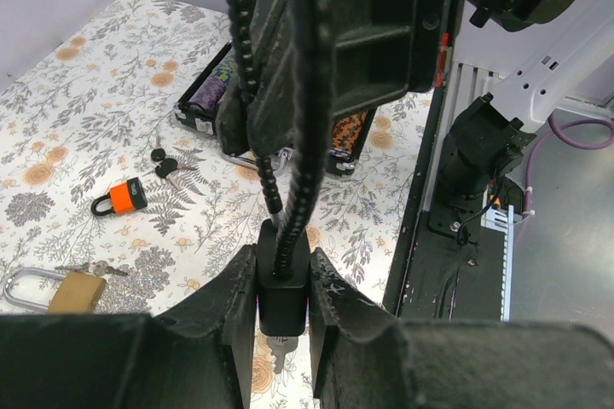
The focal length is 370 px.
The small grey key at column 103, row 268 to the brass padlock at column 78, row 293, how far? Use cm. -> 4.2 centimeters
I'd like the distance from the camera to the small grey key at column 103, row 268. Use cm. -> 46.1 centimeters
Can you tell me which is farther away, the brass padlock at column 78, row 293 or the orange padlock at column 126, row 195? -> The orange padlock
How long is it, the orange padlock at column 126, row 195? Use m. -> 0.076 meters
